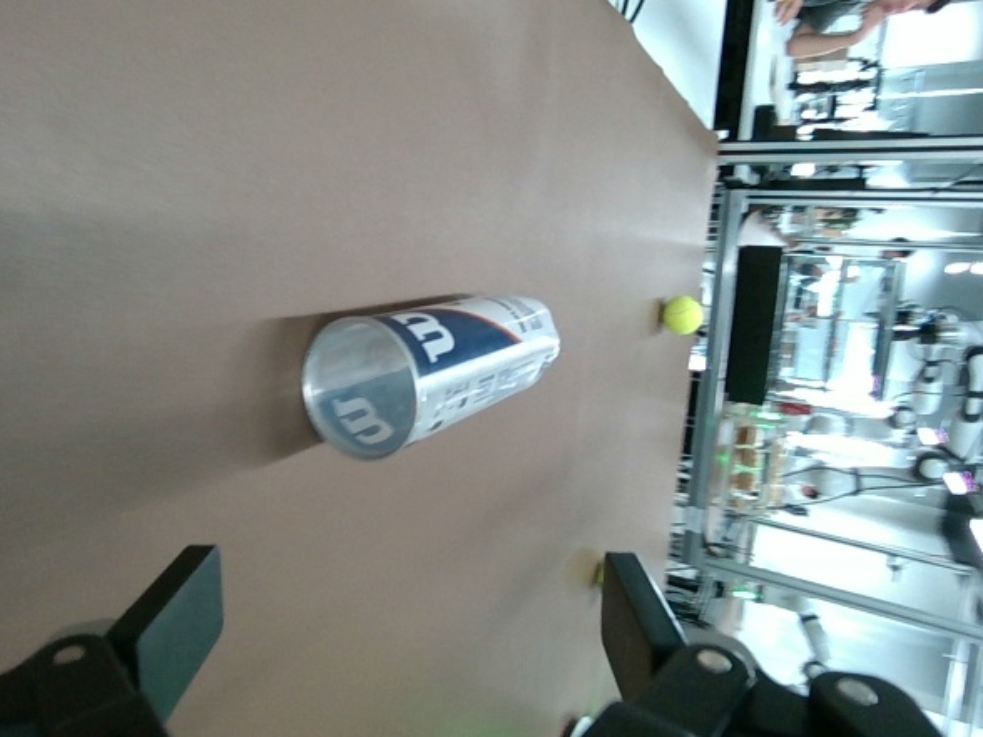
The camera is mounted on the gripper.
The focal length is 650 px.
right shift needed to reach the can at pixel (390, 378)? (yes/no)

No

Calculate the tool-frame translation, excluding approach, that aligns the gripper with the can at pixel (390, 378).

0.023 m left, 0.028 m up

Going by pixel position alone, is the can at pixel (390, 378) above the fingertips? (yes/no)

Yes

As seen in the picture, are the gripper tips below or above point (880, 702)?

Above

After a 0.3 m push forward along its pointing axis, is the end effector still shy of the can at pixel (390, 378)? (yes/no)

No

